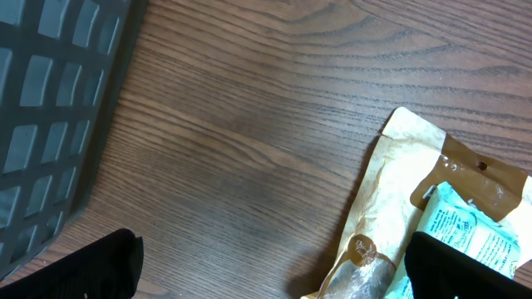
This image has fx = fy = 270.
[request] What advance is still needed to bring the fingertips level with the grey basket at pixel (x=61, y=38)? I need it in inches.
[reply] 3.3 in more.
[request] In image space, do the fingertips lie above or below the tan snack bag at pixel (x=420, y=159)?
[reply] In the 2D image, the fingertips are below the tan snack bag at pixel (x=420, y=159).
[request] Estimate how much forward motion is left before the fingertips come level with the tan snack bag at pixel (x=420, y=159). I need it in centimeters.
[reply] 11.0 cm forward.
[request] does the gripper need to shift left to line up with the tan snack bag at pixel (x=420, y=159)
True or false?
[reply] false
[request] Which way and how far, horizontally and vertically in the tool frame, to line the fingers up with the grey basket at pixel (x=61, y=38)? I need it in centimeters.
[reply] It's 10.9 cm left and 6.3 cm up in the gripper's frame.
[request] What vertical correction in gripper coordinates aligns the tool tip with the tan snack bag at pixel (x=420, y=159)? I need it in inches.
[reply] It's 0.9 in down in the gripper's frame.
